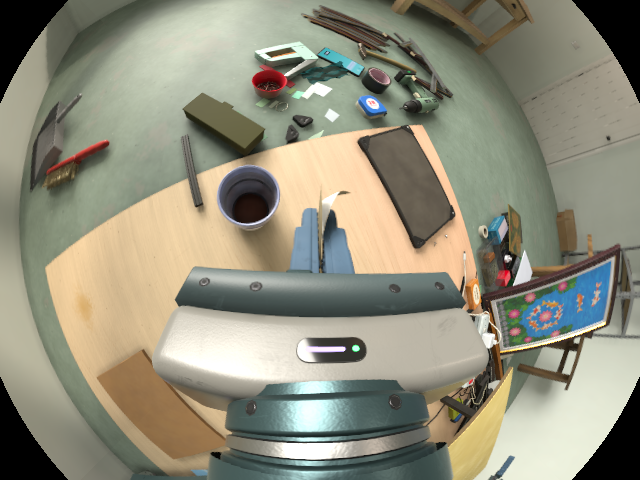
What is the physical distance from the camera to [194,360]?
4.3 centimetres

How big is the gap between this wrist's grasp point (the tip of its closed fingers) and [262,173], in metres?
0.191

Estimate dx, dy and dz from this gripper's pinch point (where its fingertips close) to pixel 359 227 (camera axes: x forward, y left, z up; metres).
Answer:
(0.285, -0.087, 0.011)

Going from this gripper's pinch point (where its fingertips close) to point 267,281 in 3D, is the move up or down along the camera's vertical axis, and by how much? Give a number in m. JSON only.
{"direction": "down", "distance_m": 0.031}

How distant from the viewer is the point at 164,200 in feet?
1.097

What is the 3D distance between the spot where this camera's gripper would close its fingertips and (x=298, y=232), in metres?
0.041

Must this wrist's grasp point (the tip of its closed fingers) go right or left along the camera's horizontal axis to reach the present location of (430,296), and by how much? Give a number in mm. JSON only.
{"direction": "right", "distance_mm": 43}

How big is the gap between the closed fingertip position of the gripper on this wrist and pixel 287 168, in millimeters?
292

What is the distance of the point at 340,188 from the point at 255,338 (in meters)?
0.420

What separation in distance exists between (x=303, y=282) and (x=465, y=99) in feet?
4.097

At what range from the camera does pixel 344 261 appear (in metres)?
0.105

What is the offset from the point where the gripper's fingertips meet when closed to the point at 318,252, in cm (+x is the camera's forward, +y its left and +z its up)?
(-4.6, 0.0, -2.3)

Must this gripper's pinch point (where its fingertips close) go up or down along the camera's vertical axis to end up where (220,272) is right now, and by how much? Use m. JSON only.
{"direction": "down", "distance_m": 0.028}

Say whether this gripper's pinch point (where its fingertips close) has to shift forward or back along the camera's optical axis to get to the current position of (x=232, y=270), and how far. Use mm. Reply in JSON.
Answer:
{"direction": "back", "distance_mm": 87}

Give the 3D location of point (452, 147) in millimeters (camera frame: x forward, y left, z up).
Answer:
(607, -484, 338)

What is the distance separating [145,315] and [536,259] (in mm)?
1849

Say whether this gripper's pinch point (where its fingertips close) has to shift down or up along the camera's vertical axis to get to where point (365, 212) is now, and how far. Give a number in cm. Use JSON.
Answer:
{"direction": "up", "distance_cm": 4.5}

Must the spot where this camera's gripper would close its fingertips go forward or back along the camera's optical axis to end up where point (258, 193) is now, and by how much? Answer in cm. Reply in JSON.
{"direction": "forward", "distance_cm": 22.4}

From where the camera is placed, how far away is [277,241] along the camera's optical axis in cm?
39.5

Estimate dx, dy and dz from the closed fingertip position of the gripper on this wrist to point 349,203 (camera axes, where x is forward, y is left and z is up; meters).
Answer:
(0.284, -0.065, 0.063)
